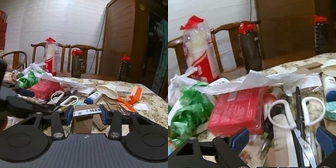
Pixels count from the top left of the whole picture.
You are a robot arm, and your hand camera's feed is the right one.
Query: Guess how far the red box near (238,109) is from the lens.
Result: 21.1cm
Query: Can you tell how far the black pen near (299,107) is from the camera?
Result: 21.5cm
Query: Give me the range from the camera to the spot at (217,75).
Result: 49.2cm
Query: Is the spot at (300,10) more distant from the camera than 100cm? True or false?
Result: False
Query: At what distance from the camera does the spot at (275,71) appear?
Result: 44.8cm
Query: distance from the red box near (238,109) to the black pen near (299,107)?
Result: 9.8cm
